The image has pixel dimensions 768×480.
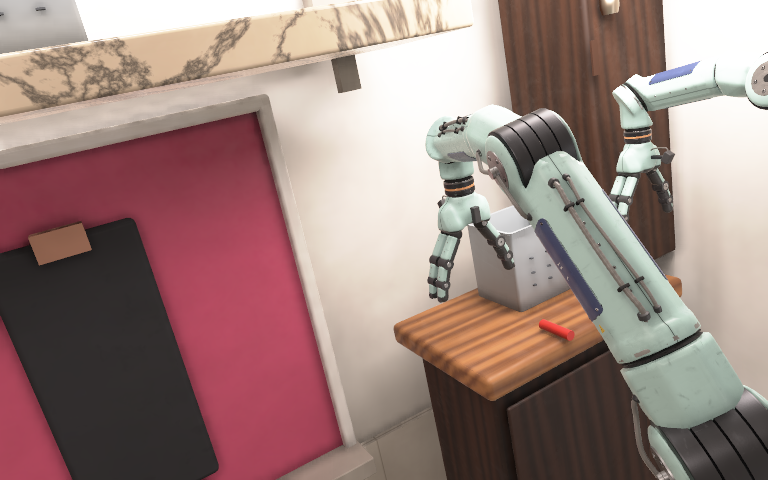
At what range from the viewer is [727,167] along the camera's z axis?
143.3 cm

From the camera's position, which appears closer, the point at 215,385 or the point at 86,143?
the point at 86,143

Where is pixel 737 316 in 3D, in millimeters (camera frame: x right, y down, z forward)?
(959, 208, 1538)

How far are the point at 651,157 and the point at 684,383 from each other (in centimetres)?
85.4

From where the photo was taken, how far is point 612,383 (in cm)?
140.5

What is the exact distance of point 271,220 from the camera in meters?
1.408

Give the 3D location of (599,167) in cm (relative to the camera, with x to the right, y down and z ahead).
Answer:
(54.6, -18.4, 143.5)

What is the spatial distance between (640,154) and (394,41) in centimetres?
64.4

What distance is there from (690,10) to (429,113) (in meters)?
0.703

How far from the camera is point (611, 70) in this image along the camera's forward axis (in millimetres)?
1396

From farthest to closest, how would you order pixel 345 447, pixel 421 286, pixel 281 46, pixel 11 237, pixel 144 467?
1. pixel 421 286
2. pixel 345 447
3. pixel 144 467
4. pixel 11 237
5. pixel 281 46

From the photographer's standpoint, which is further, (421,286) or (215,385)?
(421,286)

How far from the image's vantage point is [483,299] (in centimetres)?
159.3

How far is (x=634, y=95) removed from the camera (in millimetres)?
1263

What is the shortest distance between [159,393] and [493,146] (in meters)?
1.016

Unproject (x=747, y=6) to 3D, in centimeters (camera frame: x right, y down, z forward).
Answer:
(82.0, -52.7, 127.9)

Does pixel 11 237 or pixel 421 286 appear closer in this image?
pixel 11 237

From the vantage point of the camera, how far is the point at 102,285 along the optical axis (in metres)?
1.227

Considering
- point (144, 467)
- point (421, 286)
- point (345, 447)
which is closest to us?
point (144, 467)

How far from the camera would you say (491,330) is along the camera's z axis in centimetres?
141.3

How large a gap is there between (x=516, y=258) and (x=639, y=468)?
0.674 metres

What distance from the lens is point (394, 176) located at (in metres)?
1.643

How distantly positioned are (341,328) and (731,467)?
1.183m
